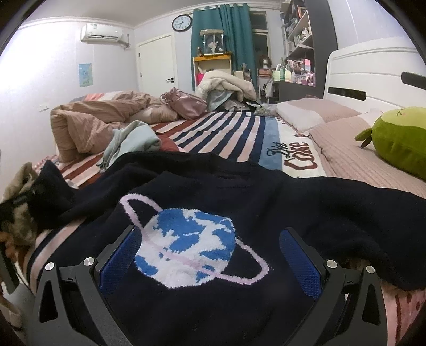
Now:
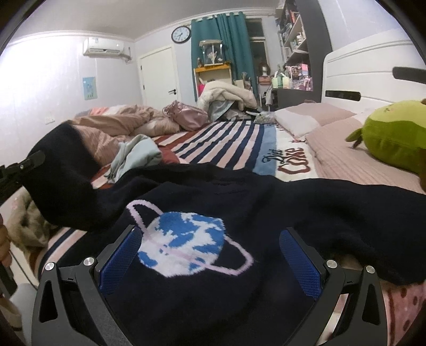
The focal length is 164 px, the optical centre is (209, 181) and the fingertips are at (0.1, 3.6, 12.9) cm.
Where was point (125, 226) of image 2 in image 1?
[125, 226]
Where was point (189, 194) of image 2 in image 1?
[190, 189]
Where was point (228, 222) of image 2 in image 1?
[238, 222]
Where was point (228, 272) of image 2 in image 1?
[240, 281]
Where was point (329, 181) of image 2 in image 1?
[339, 181]
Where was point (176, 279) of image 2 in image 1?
[181, 290]
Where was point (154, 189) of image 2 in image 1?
[152, 181]
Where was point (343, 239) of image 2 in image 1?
[351, 241]
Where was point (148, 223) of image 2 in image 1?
[145, 222]
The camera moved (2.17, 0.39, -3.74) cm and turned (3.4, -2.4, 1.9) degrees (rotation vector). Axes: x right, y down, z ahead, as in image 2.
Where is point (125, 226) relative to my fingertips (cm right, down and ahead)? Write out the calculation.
In image 1: (125, 226)
Lens distortion: large, but it has little effect on this depth
Without the rotation = (125, 226) rotated by (-3.4, 2.4, -1.9) degrees = (134, 238)
Shift in y = 238 − 226 = 12 px
Pixels from centre = 238 − 181 = 57 px
Depth = (focal length × move down − pixels from centre × move ahead) ÷ shift = (164 × 0.39 − 57 × (-3.74)) ÷ 12 = (63.96 − (-213.18)) ÷ 12 = 277.14 ÷ 12 = 23.1 cm
Right of the camera ≈ -13.4 cm
Down from the camera ≈ 7.3 cm
From the fingertips = (right, down, depth) − fingertips = (-13.4, 7.3, 23.1) − (0.1, 3.6, 12.9) = (-13.5, 3.7, 10.2) cm
Between the fingers? no
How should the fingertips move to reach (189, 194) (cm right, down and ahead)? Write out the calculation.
In image 1: (190, 189)
Lens distortion: small
Without the rotation = (190, 189) rotated by (-3.4, 2.4, -1.9) degrees = (197, 199)
Shift in x = 197 − 189 = 8 px, too small to triangulate
Depth by eye ≈ 33.2 cm
Right of the camera ≈ -3.9 cm
Down from the camera ≈ 2.8 cm
From the fingertips = (right, down, depth) − fingertips = (-3.9, 2.8, 33.2) − (0.1, 3.6, 12.9) = (-4.0, -0.8, 20.3) cm
Between the fingers? no
